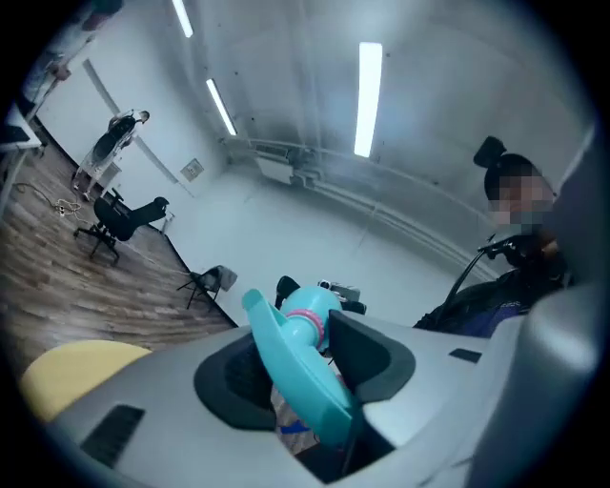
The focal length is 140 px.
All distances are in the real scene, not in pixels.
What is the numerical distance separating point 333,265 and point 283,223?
1.298m

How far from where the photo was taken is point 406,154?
1.776 m

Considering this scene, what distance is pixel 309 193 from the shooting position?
314.6 centimetres

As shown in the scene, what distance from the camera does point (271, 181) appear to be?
350.9 centimetres

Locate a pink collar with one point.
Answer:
(309, 315)

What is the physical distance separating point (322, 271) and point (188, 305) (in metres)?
2.304

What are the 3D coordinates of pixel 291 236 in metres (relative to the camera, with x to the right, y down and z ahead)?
(-0.254, -0.097, 2.759)

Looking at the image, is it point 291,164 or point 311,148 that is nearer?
point 311,148

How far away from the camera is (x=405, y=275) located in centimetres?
216.3

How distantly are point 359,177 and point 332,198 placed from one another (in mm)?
731

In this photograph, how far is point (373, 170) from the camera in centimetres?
221.8

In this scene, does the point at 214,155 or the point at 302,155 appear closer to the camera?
the point at 302,155

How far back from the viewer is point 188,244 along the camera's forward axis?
10.183 feet

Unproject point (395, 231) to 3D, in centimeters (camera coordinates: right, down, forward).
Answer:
(174.4, -20.7, 250.4)

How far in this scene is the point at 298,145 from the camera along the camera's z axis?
238.2 cm

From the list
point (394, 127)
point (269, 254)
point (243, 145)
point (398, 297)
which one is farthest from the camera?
point (243, 145)

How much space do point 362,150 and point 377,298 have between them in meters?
2.212

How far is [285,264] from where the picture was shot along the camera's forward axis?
255.2cm
